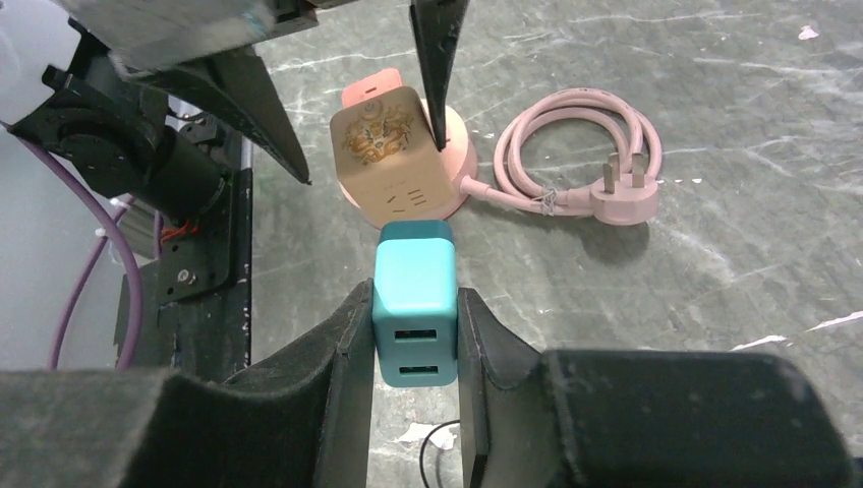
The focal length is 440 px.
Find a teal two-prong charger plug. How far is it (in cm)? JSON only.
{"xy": [414, 309], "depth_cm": 12.7}
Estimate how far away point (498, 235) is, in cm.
29.9
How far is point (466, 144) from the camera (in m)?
0.302
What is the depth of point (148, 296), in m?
0.367
